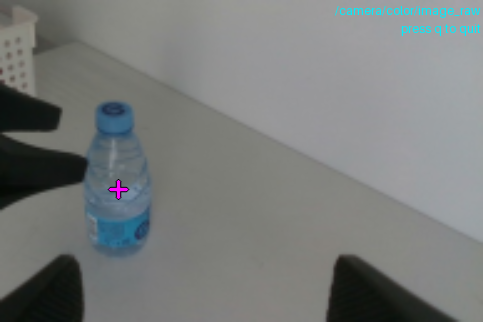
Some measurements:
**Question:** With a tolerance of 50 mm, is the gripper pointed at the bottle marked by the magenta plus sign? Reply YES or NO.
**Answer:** NO.

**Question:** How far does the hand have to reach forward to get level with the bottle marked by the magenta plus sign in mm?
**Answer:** Approx. 238 mm.

